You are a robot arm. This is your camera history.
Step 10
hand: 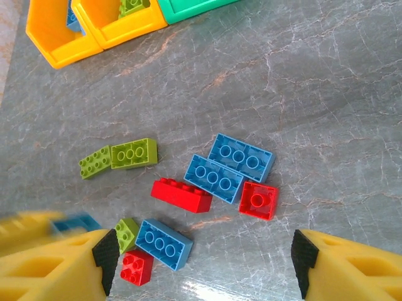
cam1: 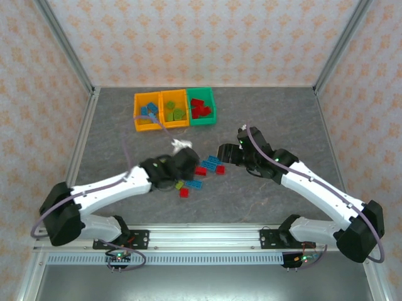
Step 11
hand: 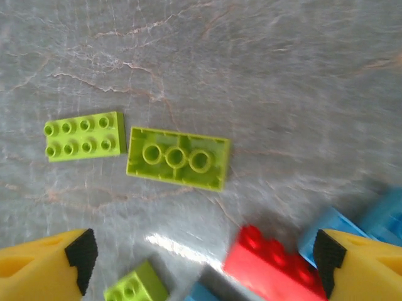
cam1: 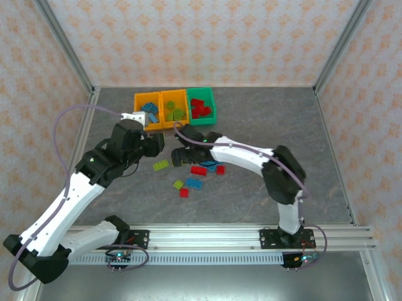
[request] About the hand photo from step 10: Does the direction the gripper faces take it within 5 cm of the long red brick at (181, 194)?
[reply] no
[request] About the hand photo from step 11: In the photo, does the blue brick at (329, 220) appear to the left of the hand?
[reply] no
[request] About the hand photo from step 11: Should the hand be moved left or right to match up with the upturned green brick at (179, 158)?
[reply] Left for the upturned green brick at (179, 158).
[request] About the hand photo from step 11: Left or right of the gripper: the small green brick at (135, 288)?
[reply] Left, no doubt.
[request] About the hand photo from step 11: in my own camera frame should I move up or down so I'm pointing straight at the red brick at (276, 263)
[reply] That's a move down.
